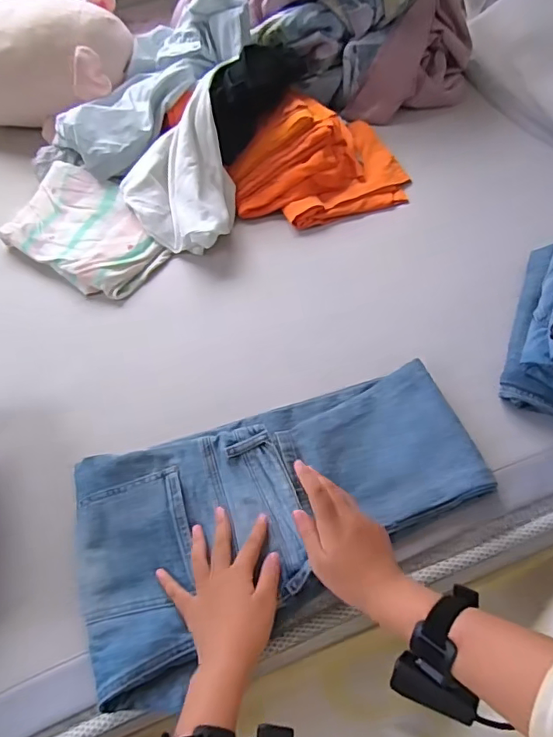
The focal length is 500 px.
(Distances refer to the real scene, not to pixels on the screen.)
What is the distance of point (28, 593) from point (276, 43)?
950mm

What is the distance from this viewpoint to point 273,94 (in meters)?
0.83

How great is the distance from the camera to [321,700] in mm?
607

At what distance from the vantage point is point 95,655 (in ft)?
1.60

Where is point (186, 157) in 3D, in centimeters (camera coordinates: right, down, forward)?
(-14.4, -33.8, 80.3)

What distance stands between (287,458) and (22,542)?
0.33 meters

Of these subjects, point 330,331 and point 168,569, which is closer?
point 168,569

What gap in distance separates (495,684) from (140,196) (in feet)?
2.56

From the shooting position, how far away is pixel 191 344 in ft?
2.39

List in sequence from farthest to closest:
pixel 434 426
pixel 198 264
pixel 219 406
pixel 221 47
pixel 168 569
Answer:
pixel 221 47 > pixel 198 264 > pixel 219 406 > pixel 434 426 > pixel 168 569

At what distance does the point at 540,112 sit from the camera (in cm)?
92.0

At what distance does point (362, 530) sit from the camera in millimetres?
489

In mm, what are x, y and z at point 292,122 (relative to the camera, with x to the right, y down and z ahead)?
(26, -408, 836)

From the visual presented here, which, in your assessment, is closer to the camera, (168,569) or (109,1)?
(168,569)

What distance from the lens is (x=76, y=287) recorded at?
0.78 m

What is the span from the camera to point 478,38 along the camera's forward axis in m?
1.01

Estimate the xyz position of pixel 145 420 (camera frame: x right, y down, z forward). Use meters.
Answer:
(-0.175, 0.070, 0.673)

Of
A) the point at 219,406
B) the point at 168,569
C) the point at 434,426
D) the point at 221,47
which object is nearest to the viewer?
the point at 168,569

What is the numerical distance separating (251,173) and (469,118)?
0.46 meters

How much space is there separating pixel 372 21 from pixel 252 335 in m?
0.63

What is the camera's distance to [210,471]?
0.59 m

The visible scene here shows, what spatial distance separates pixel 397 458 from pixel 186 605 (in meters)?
0.28

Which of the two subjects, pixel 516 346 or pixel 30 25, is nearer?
pixel 516 346
